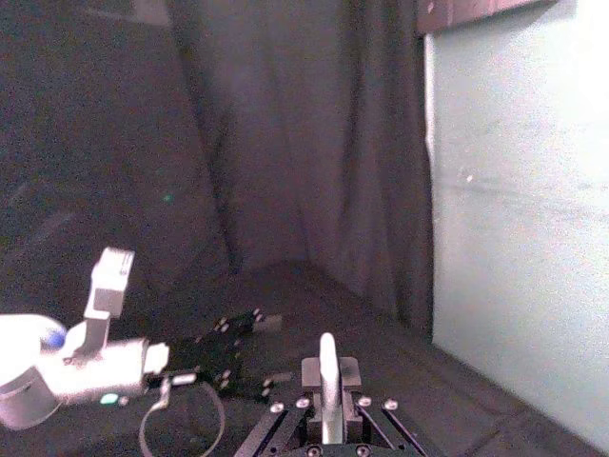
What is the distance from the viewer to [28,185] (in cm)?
66.1

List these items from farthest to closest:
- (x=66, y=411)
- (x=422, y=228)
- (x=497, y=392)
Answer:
(x=422, y=228), (x=66, y=411), (x=497, y=392)

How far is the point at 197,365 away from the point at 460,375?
35.0cm

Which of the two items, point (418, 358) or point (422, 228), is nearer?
point (418, 358)

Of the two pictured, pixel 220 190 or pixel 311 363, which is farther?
pixel 220 190

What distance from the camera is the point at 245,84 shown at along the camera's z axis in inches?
29.40

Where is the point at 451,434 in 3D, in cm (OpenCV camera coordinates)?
(17.5, 24.5, 44.2)

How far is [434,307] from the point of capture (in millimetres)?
983

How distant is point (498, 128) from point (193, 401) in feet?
2.247

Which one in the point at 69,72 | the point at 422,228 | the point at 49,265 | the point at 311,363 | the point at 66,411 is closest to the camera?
the point at 311,363

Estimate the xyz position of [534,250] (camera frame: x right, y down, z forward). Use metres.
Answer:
(0.431, 0.041, 0.696)

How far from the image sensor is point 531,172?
0.659 meters

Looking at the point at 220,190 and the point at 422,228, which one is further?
the point at 422,228

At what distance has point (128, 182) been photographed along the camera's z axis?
71.7 centimetres

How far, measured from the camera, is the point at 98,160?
687 millimetres

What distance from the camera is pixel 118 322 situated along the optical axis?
0.768 metres

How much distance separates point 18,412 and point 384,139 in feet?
2.447

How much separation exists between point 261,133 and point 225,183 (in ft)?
0.419

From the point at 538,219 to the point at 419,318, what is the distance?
0.423 metres

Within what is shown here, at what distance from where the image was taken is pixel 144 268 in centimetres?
77.7

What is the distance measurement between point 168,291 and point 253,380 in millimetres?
494

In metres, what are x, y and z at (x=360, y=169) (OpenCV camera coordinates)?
(0.126, -0.132, 0.842)

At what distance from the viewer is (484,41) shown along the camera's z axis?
0.664m
